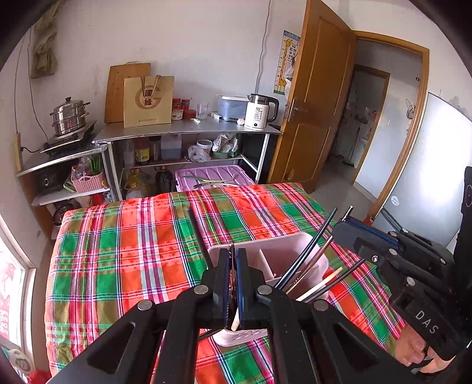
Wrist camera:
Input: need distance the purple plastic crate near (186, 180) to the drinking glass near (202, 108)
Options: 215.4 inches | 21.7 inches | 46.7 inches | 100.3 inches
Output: 21.7 inches
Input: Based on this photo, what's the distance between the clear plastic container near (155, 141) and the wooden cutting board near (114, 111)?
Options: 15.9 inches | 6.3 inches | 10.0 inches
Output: 15.9 inches
